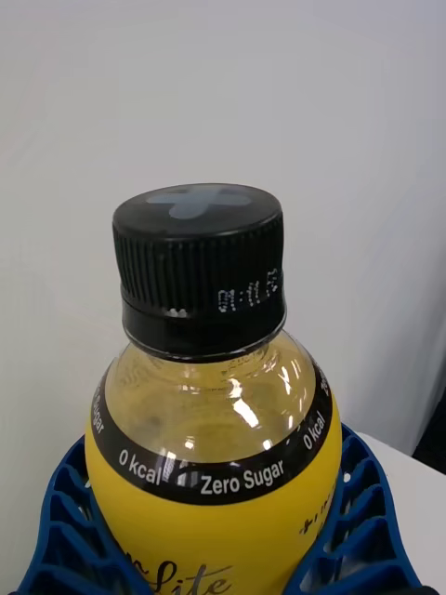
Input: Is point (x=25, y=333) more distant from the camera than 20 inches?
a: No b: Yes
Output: a
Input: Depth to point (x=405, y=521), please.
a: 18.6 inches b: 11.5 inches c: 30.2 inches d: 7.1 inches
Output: a
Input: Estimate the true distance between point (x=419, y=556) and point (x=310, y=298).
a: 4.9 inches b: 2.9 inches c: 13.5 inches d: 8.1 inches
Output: c
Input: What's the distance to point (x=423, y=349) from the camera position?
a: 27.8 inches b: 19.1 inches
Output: a
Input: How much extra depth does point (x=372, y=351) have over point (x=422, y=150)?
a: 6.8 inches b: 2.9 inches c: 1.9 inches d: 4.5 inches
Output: b
